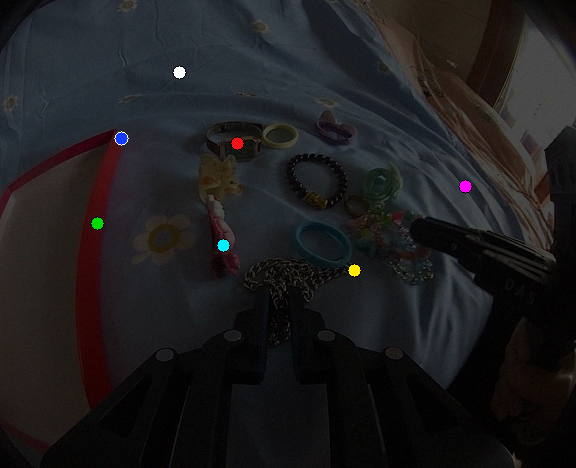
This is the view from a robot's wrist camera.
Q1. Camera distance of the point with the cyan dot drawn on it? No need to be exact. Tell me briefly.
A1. 129 millimeters.

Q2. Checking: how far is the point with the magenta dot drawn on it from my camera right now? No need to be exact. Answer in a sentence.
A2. I'd estimate 328 millimeters.

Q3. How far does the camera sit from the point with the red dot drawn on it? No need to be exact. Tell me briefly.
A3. Close to 189 millimeters.

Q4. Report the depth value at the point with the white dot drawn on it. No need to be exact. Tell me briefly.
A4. Depth: 299 millimeters.

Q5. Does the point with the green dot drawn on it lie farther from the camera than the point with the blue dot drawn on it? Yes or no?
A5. No

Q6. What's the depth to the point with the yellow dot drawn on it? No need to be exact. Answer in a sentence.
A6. I'd estimate 142 millimeters.

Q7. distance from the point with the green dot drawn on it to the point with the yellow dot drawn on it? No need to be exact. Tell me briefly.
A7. About 186 millimeters.

